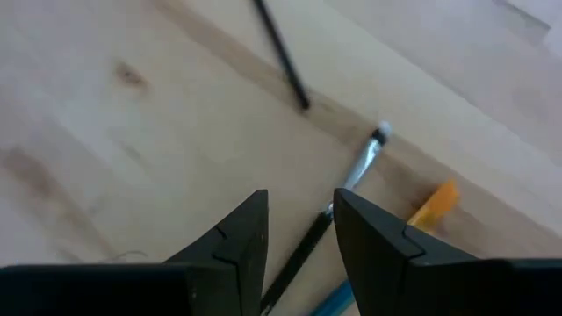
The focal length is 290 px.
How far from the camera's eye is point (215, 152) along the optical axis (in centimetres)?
13.8

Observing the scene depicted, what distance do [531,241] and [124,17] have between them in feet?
0.741

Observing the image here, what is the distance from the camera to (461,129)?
13.5cm

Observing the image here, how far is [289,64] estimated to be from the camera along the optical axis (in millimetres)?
142

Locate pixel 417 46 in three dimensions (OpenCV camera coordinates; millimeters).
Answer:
(69, -56, 142)

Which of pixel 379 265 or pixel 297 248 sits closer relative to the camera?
pixel 379 265

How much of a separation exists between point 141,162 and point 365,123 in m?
0.110

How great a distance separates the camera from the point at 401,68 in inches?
5.54

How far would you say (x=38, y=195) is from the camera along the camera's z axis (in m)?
0.138

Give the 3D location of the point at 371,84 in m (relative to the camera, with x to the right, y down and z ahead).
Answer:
(0.044, -0.036, 0.140)

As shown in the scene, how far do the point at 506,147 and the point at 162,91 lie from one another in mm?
168

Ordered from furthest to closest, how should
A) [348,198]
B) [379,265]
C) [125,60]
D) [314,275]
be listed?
[125,60]
[314,275]
[348,198]
[379,265]

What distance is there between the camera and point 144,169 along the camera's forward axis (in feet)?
0.453

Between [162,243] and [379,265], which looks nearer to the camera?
[379,265]

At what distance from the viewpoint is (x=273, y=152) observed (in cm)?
13.7

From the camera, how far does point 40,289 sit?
0.120 ft

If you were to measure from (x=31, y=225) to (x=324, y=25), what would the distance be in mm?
174
